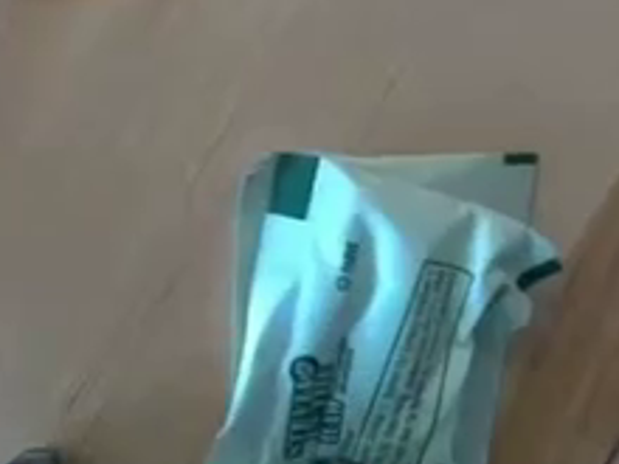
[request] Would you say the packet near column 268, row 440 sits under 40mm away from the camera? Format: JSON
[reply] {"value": false}
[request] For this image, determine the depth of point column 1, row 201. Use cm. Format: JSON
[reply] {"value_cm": 9.2}
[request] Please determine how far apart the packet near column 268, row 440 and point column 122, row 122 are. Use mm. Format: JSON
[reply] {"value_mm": 36}
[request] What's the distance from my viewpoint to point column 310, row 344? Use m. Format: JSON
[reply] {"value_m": 0.095}
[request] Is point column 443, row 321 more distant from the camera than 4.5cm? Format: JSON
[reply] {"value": true}
